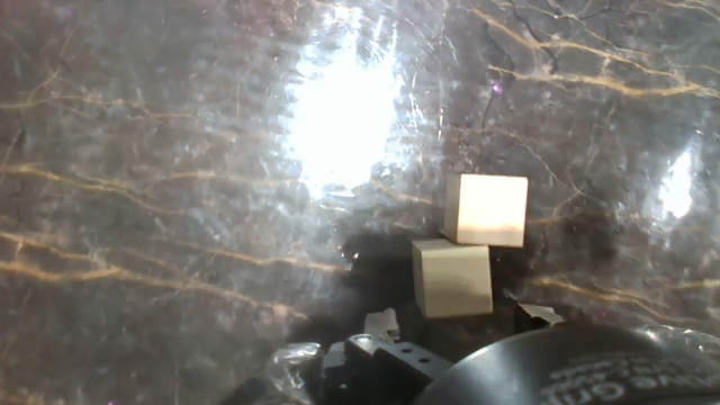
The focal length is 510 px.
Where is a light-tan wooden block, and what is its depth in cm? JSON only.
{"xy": [451, 266], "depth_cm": 22.1}
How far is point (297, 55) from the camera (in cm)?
24.5
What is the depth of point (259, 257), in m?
0.248
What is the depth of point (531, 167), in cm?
25.1
